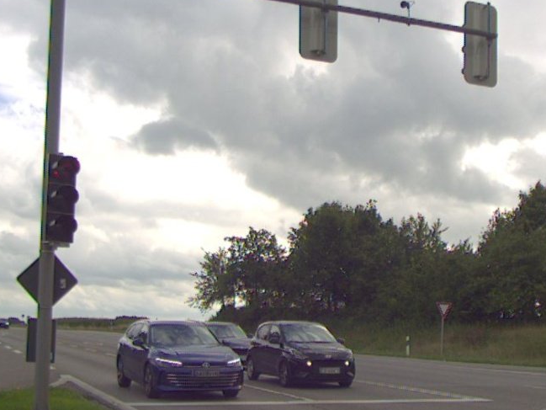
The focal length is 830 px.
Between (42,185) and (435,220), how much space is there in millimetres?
60994

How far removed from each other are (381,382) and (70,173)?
33.3ft

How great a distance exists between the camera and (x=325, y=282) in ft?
215

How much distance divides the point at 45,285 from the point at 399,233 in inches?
2270

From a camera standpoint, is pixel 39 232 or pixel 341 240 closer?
pixel 39 232

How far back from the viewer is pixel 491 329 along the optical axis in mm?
45540

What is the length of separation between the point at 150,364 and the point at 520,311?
39.9 metres

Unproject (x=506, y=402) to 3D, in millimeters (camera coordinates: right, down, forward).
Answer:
(4168, 3382, 14529)

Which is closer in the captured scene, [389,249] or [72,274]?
[72,274]

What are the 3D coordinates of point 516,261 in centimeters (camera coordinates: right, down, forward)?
(1432, 322, 4875)

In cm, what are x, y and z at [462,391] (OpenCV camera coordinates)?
(386, 364, 1666)

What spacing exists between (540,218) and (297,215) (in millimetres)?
22511

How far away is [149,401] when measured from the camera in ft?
45.7

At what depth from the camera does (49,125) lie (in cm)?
1129

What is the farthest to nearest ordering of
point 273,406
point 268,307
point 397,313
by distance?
1. point 268,307
2. point 397,313
3. point 273,406

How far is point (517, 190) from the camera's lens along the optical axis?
209 feet

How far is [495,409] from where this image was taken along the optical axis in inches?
529

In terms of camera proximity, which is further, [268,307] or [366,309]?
[268,307]

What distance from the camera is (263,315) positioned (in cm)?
7241

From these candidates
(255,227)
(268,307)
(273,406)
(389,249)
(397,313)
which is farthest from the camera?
(255,227)

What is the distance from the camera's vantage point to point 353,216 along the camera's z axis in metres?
66.1

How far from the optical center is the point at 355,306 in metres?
62.1

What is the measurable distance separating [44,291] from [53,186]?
52.9 inches
